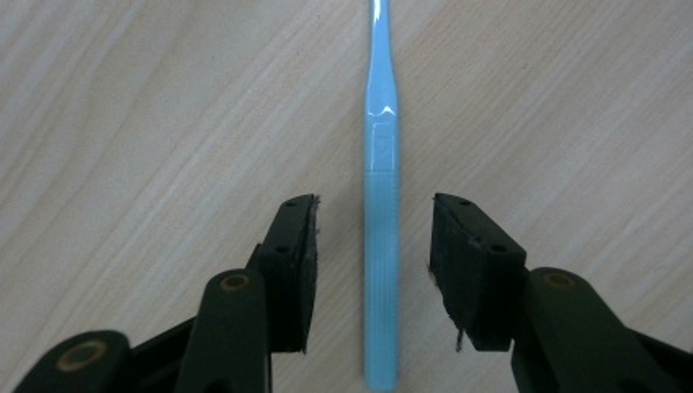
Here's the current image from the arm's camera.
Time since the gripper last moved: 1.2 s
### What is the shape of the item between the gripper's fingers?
Long, thin and straight

### What's the camera depth reading for the handle located at (381,246)?
roughly 5.2 in

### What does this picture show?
A slim blue plastic object, which looks like a toothbrush handle, lies on a pale wood-grain surface between two black gripper fingers.

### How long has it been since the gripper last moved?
It has been 1.2 s since the gripper last moved.

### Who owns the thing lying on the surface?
Can't tell from the photo

